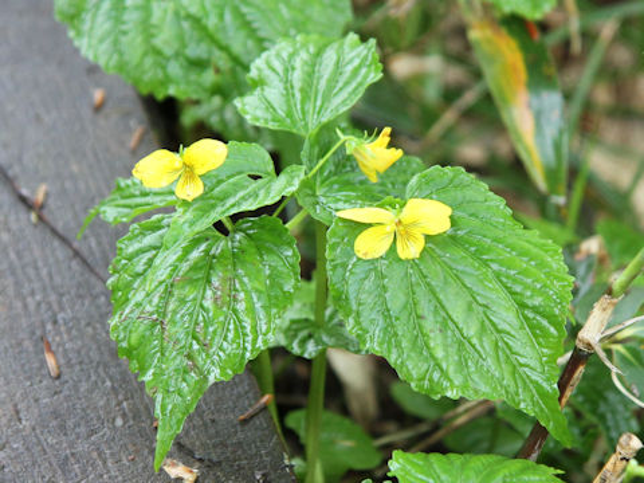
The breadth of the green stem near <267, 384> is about 0.3 centimetres.
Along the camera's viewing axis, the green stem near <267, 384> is 21.9 centimetres out.
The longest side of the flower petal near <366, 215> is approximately 1.0 centimetres.
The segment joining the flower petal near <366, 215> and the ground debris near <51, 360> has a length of 7.7 centimetres.
